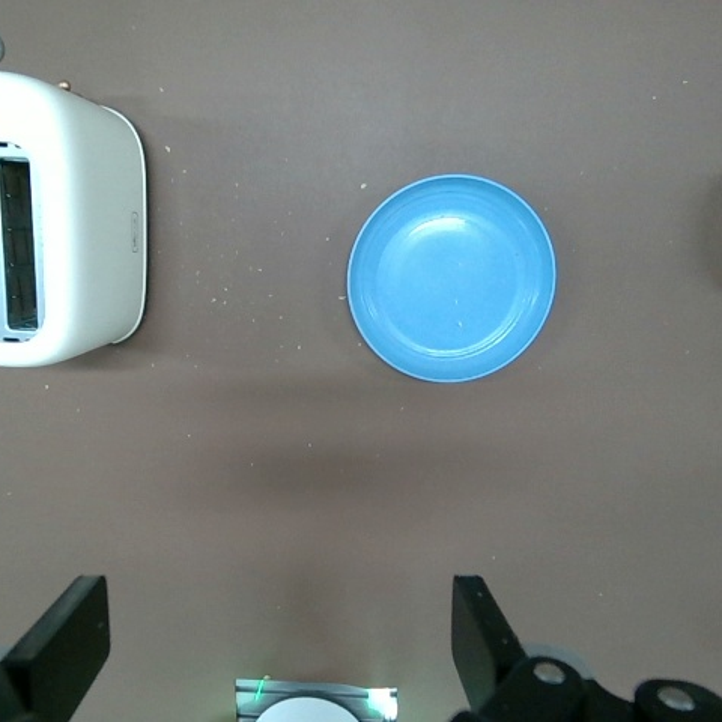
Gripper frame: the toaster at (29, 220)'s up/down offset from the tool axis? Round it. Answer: up by 15 cm
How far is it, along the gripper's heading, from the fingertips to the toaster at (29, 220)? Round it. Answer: 32 cm
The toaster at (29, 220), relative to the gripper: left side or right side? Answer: left
